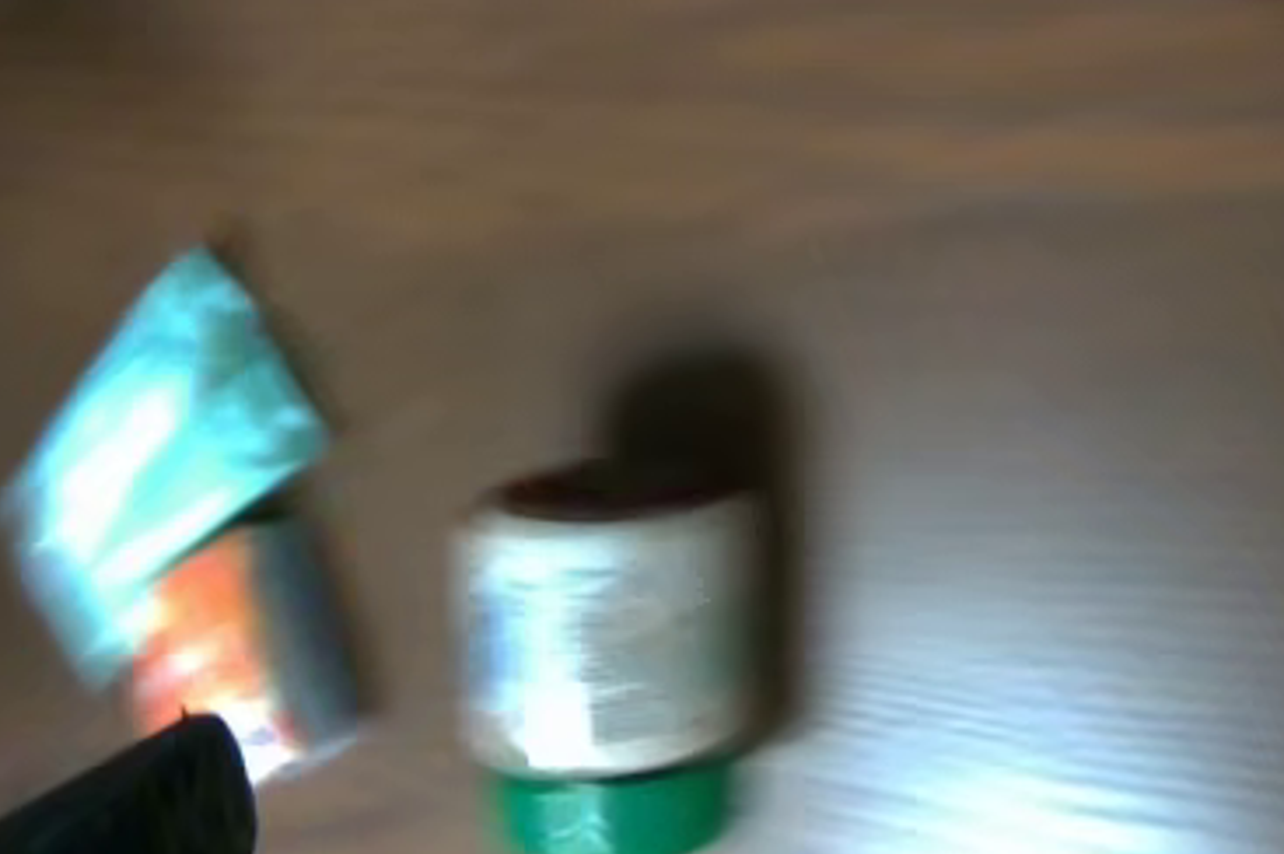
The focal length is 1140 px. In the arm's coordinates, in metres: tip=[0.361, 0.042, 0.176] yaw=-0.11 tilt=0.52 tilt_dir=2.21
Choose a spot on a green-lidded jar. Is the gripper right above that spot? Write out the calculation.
Green-lidded jar: pixel (607, 544)
Spot straight below the gripper: (1090, 493)
Offset right in the image ≈ -0.103 m
Offset up in the image ≈ -0.011 m
Image right, in the arm's axes = (cos(yaw), sin(yaw)) = (cos(-0.11), sin(-0.11)) = (0.994, -0.110)
Image up, in the arm's axes = (-sin(yaw), cos(yaw)) = (0.110, 0.994)
Move = offset right · image right + offset up · image up = -0.103 · (0.994, -0.110) + (-0.011) · (0.110, 0.994) = (-0.104, 0.000) m
Target = tip + move = (0.361, 0.042) + (-0.104, 0.000) = (0.257, 0.042) m
Distance to move = √((-0.104)² + 0.000²) = 0.104 m
Lined up (within 0.02 m)? 0.104 ≥ 0.02, so no
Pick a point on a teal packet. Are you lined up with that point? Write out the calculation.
Teal packet: pixel (187, 428)
Spot straight below the gripper: (1090, 493)
Offset right in the image ≈ -0.265 m
Offset up in the image ≈ 0.007 m
Image right, in the arm's axes = (cos(yaw), sin(yaw)) = (cos(-0.11), sin(-0.11)) = (0.994, -0.110)
Image up, in the arm's axes = (-sin(yaw), cos(yaw)) = (0.110, 0.994)
Move = offset right · image right + offset up · image up = -0.265 · (0.994, -0.110) + 0.007 · (0.110, 0.994) = (-0.263, 0.036) m
Target = tip + move = (0.361, 0.042) + (-0.263, 0.036) = (0.098, 0.078) m
Distance to move = √((-0.263)² + 0.036²) = 0.265 m
Lined up (within 0.02 m)? 0.265 ≥ 0.02, so no
